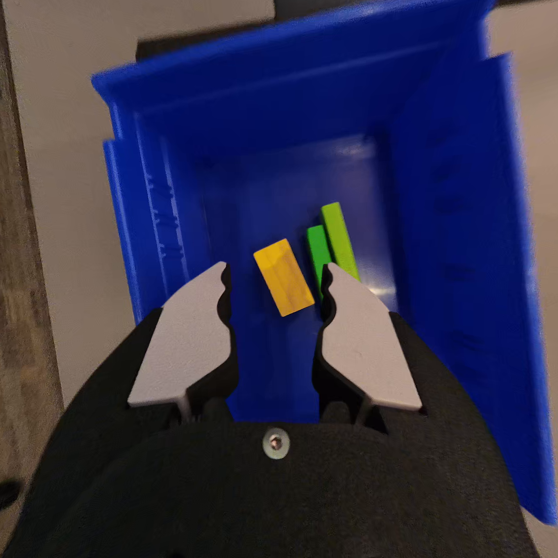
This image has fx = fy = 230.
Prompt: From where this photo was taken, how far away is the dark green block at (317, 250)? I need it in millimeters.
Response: 194 mm.

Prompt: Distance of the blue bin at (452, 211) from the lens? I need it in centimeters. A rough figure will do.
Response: I'd say 16 cm.

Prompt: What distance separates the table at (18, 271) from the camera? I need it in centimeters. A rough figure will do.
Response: Approximately 106 cm.

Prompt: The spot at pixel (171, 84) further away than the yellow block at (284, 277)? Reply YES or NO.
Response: NO

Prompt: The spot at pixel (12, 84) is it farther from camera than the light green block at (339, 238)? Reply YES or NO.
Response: YES

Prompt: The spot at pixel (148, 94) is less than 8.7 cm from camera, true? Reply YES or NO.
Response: NO

